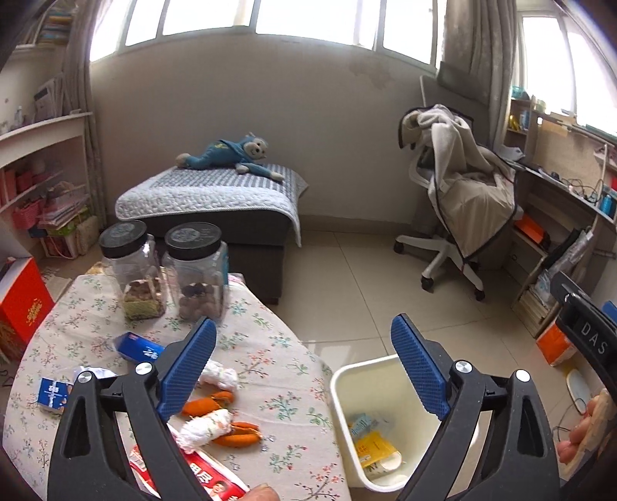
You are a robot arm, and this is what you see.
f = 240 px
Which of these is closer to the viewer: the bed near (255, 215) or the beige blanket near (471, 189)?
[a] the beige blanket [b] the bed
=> [b] the bed
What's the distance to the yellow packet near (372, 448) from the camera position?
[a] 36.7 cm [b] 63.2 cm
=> [a] 36.7 cm
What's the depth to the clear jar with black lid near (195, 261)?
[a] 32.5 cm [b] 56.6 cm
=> [a] 32.5 cm
